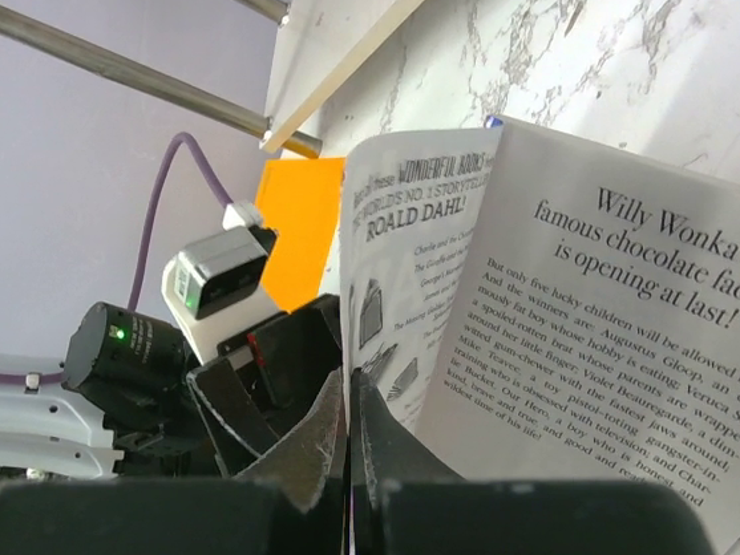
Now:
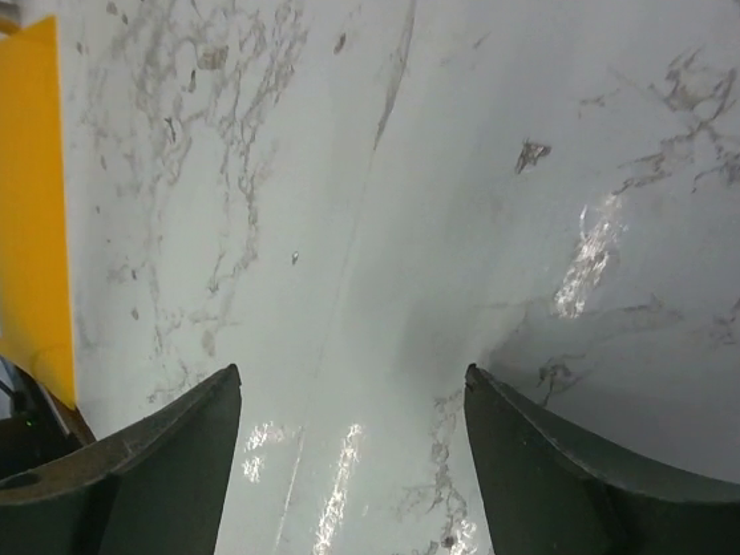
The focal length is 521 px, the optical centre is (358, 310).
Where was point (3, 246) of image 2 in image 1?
hidden
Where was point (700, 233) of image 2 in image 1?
out of view
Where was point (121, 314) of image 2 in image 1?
hidden
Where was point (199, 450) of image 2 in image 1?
on the gripper
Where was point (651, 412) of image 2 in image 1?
out of view
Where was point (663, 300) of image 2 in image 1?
out of view
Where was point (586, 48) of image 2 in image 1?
out of view
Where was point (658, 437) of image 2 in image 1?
out of view
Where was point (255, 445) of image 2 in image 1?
hidden
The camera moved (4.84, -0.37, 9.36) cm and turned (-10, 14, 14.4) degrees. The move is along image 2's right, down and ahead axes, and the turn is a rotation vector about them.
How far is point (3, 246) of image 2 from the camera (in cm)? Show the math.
Match in image 1: hidden, so can't triangulate
Estimated depth: about 51.2 cm
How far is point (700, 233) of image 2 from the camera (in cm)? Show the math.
Match in image 1: out of view, so can't triangulate
Estimated depth: about 10.9 cm
